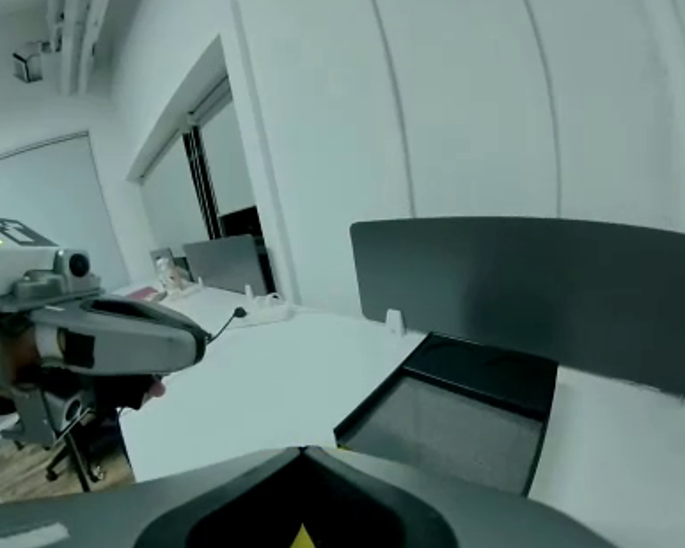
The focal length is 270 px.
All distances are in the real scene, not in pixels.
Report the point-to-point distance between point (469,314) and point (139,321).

around 50.8 cm

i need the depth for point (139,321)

around 12.5 cm

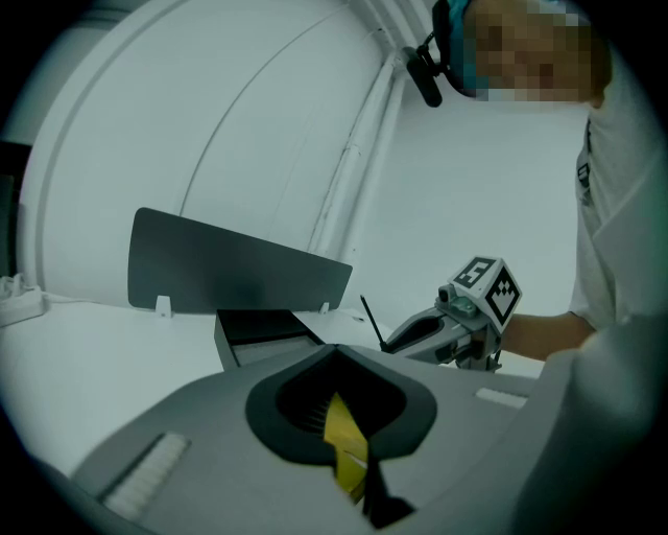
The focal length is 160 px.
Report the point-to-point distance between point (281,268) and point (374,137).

around 100.3 cm

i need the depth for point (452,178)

around 72.2 cm

